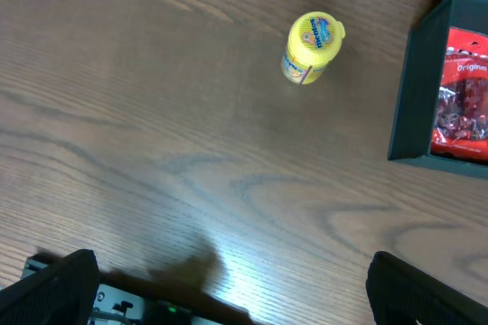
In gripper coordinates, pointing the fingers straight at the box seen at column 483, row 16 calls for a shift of 28.6 cm to the right and 7.6 cm up.
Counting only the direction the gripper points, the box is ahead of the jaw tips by 29.7 cm.
